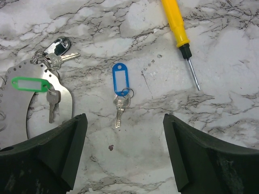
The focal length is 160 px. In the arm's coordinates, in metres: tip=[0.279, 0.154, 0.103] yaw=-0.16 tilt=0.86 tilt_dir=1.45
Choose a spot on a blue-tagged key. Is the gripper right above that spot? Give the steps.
Blue-tagged key: pixel (121, 87)
Spot straight below the gripper: (130, 110)
Offset right in the image ~ -0.013 m
Offset up in the image ~ 0.034 m
Image right, in the arm's axes = (cos(yaw), sin(yaw)) = (cos(-0.16), sin(-0.16)) = (0.987, -0.159)
Image up, in the arm's axes = (-sin(yaw), cos(yaw)) = (0.159, 0.987)
Move = offset right * image right + offset up * image up = -0.013 * (0.987, -0.159) + 0.034 * (0.159, 0.987) = (-0.007, 0.036) m
Goal = tip + move = (0.279, 0.154) + (-0.007, 0.036) = (0.272, 0.190) m
Distance to move = sqrt((-0.007)**2 + 0.036**2) = 0.037 m
Lined up (within 0.02 m)? 0.037 >= 0.02, so no
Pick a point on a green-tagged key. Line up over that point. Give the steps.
Green-tagged key: pixel (30, 84)
Spot straight below the gripper: (130, 110)
Offset right in the image ~ -0.152 m
Offset up in the image ~ 0.042 m
Image right, in the arm's axes = (cos(yaw), sin(yaw)) = (cos(-0.16), sin(-0.16)) = (0.987, -0.159)
Image up, in the arm's axes = (-sin(yaw), cos(yaw)) = (0.159, 0.987)
Move = offset right * image right + offset up * image up = -0.152 * (0.987, -0.159) + 0.042 * (0.159, 0.987) = (-0.143, 0.066) m
Goal = tip + move = (0.279, 0.154) + (-0.143, 0.066) = (0.136, 0.220) m
Distance to move = sqrt((-0.143)**2 + 0.066**2) = 0.157 m
Lined up to begin with (within 0.02 m)? 0.157 >= 0.02, so no
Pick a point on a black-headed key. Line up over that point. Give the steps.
Black-headed key: pixel (59, 47)
Spot straight below the gripper: (130, 110)
Offset right in the image ~ -0.105 m
Offset up in the image ~ 0.096 m
Image right, in the arm's axes = (cos(yaw), sin(yaw)) = (cos(-0.16), sin(-0.16)) = (0.987, -0.159)
Image up, in the arm's axes = (-sin(yaw), cos(yaw)) = (0.159, 0.987)
Move = offset right * image right + offset up * image up = -0.105 * (0.987, -0.159) + 0.096 * (0.159, 0.987) = (-0.088, 0.111) m
Goal = tip + move = (0.279, 0.154) + (-0.088, 0.111) = (0.191, 0.265) m
Distance to move = sqrt((-0.088)**2 + 0.111**2) = 0.142 m
Lined up to begin with (within 0.02 m)? 0.142 >= 0.02, so no
